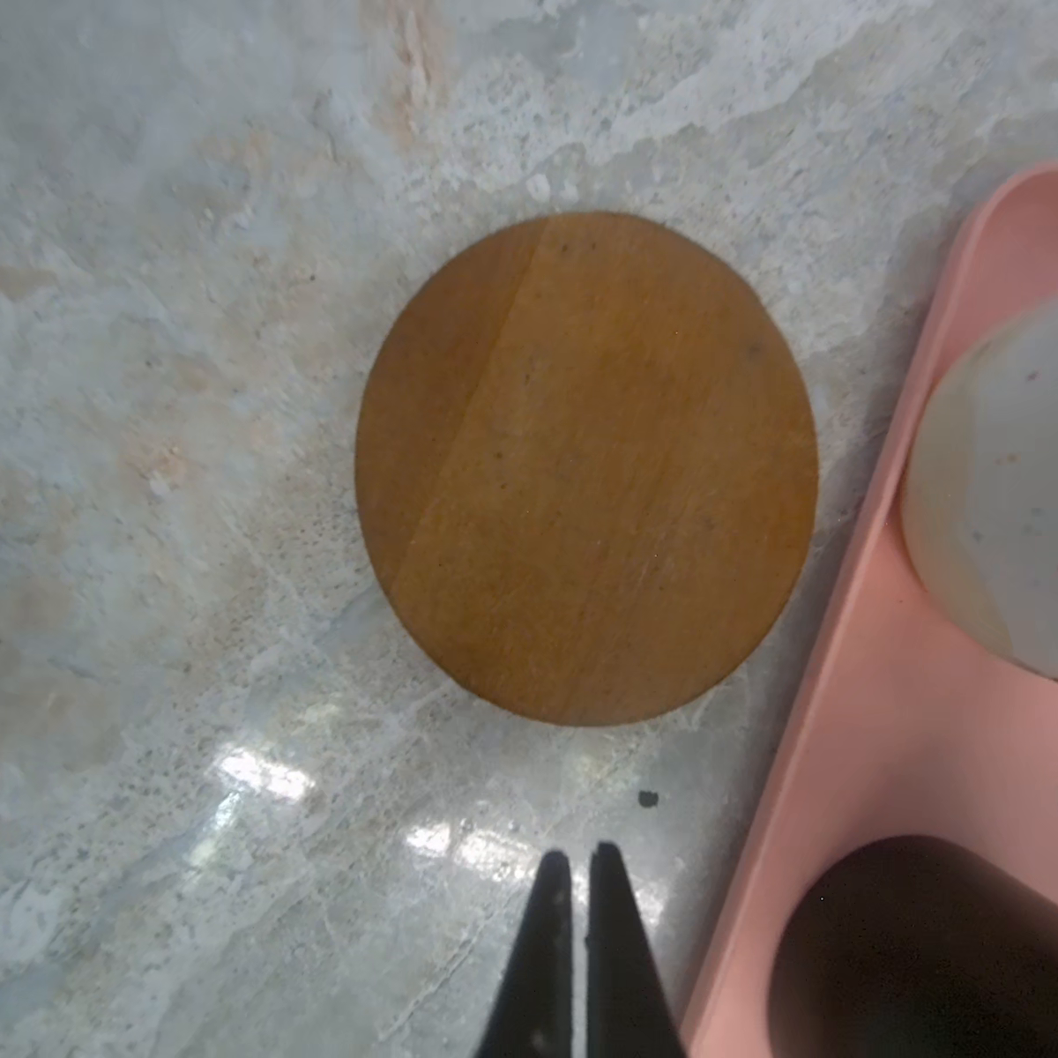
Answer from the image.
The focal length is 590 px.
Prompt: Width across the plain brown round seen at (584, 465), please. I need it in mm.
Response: 108 mm.

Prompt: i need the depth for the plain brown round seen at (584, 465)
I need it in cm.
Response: 13.6 cm.

